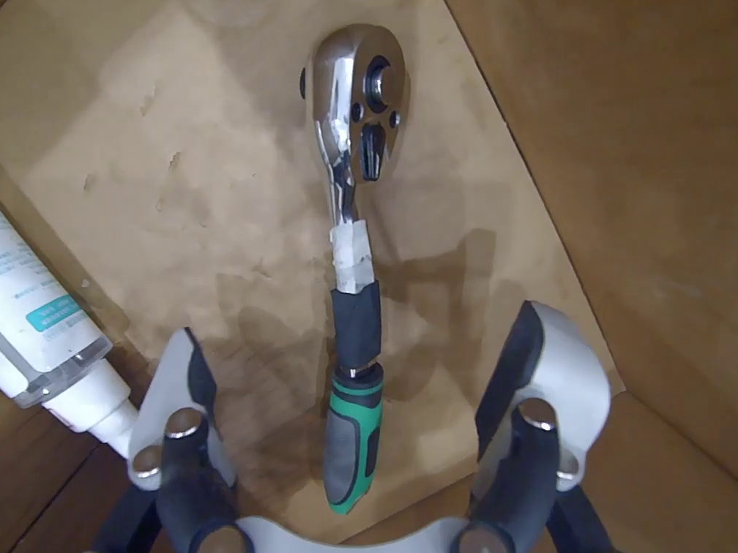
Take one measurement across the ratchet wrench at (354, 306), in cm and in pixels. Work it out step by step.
Real size ≈ 18.4 cm
Edges: (354, 25), (354, 503)
Apparent size = 503 - 25 = 478 px
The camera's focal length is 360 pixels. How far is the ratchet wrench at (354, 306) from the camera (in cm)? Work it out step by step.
Distance = focal length × real size / apparent size = 360 × 18.4 / 478 = 13.9 cm
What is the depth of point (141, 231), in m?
0.141
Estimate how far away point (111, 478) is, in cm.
17.0
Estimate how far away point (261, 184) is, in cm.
13.7
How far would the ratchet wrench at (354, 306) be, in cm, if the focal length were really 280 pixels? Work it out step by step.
Distance = focal length × real size / apparent size = 280 × 18.4 / 478 = 10.8 cm
